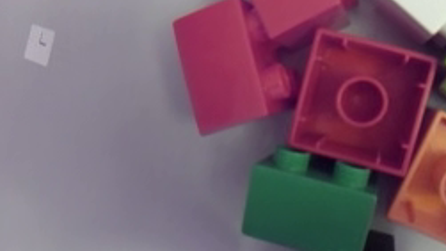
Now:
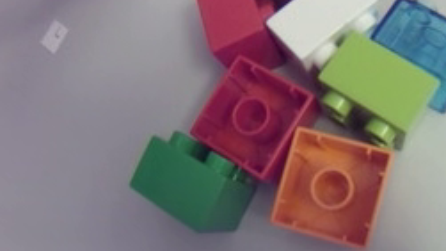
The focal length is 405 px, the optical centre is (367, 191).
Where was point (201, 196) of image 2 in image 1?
[344, 226]
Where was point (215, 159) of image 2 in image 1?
[345, 171]
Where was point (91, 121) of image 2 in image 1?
[128, 136]
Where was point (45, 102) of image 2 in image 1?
[56, 126]
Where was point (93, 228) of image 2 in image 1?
out of view
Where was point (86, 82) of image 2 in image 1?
[103, 89]
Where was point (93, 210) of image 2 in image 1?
[167, 238]
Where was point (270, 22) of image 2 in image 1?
out of view
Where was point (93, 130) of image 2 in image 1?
[135, 146]
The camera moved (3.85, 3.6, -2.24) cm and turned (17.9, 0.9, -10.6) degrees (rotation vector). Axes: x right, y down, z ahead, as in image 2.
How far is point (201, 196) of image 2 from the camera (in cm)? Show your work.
In image 1: (344, 226)
Lens distortion: too large to triangulate
Estimated depth: about 11.5 cm
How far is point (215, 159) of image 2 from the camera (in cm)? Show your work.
In image 1: (345, 171)
Lens distortion: too large to triangulate
Estimated depth: about 11.9 cm
